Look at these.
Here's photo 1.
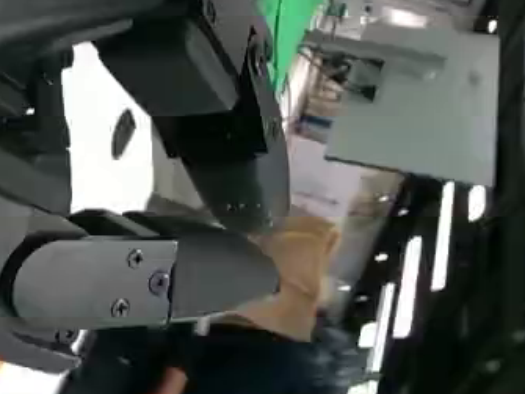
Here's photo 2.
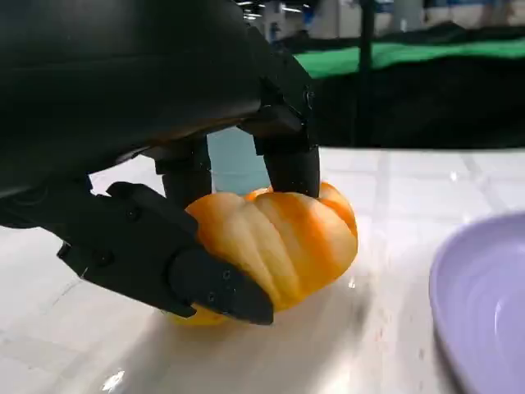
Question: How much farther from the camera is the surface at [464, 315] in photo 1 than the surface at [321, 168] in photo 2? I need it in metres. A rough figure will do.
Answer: 4.4 metres

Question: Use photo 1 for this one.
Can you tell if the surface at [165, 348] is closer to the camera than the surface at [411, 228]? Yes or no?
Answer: yes

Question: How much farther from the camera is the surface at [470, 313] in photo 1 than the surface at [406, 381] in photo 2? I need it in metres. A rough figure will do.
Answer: 4.6 metres

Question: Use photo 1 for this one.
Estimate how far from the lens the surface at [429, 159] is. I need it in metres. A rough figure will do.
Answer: 1.4 metres

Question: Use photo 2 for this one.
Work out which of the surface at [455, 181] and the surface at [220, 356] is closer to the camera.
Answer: the surface at [220, 356]

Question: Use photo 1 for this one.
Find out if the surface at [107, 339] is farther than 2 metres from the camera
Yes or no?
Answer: no

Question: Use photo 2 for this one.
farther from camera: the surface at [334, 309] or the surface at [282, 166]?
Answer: the surface at [334, 309]

